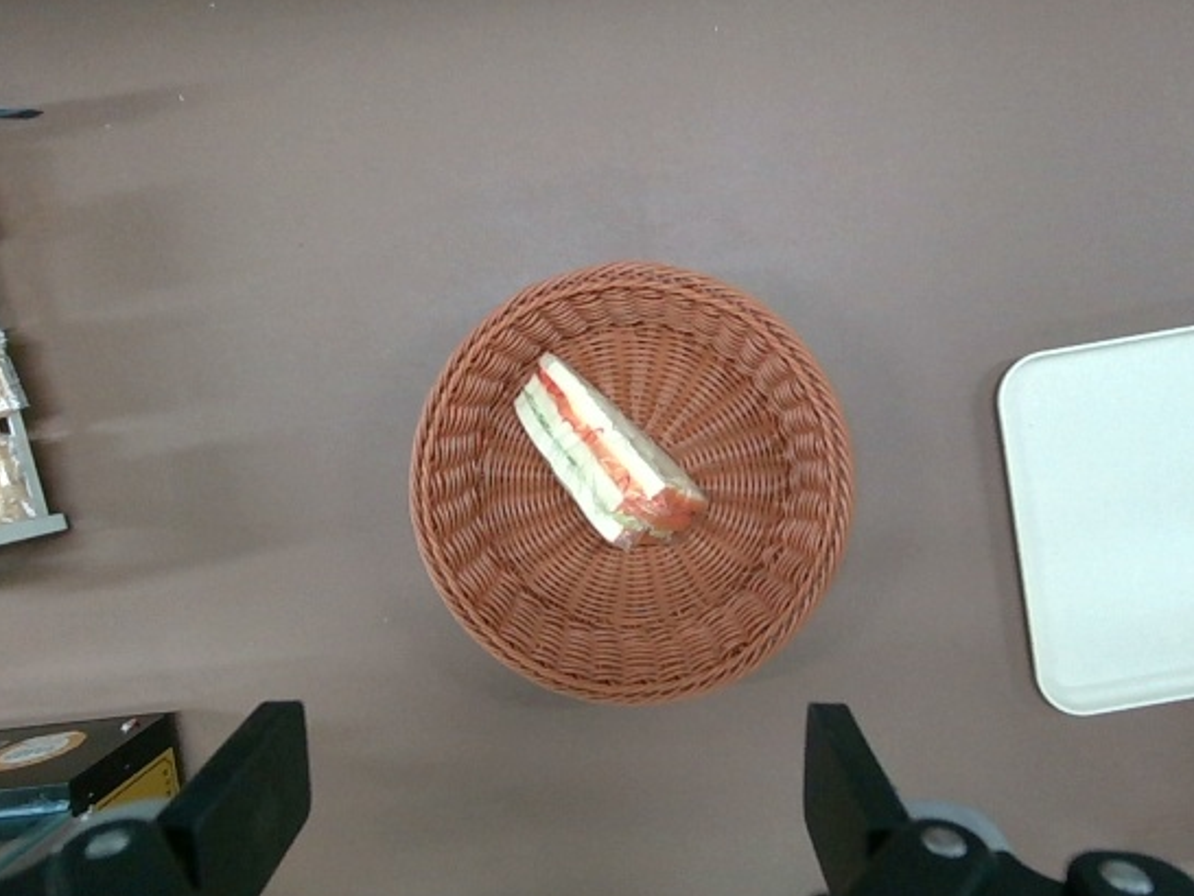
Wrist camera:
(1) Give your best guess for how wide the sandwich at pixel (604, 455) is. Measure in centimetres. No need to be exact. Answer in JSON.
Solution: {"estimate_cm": 6}
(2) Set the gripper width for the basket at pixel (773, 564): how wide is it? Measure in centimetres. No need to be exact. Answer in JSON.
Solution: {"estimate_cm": 29}
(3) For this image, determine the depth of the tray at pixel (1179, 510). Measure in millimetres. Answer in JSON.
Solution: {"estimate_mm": 606}
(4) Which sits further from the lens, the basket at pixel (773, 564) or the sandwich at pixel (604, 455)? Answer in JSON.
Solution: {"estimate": "basket"}
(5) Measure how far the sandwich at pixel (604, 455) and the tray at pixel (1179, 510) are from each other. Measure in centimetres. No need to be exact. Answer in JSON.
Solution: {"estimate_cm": 42}
